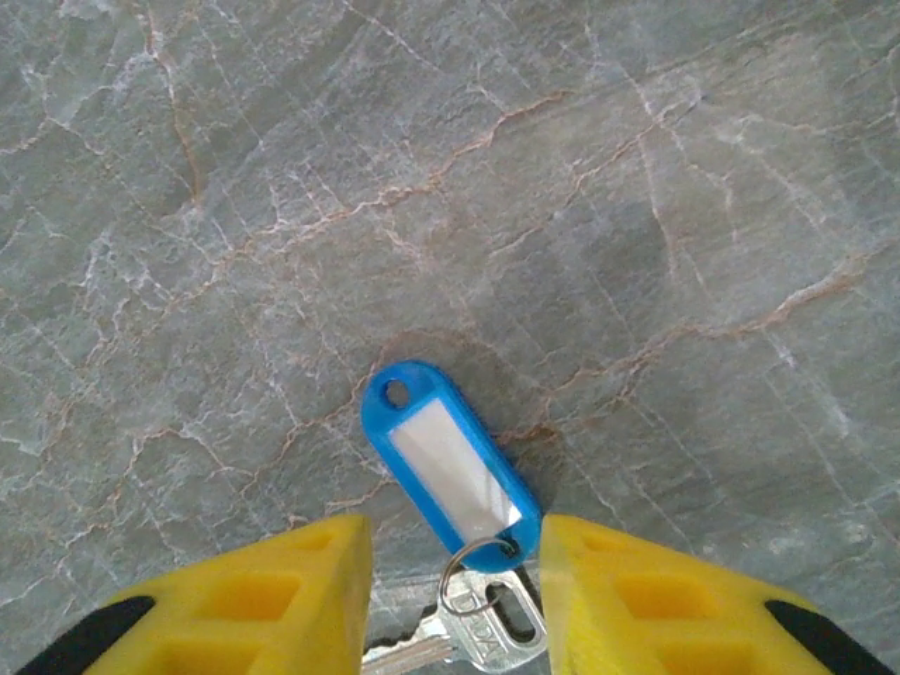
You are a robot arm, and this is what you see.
fingertip advance needed to reach the blue key tag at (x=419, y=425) ... 1.1 in
forward gripper travel left to the silver key ... 0.4 in
TCP lateral offset to the blue key tag ... left by 0.3 in
TCP correction for the silver key ... right by 0.2 in, then down by 1.6 in
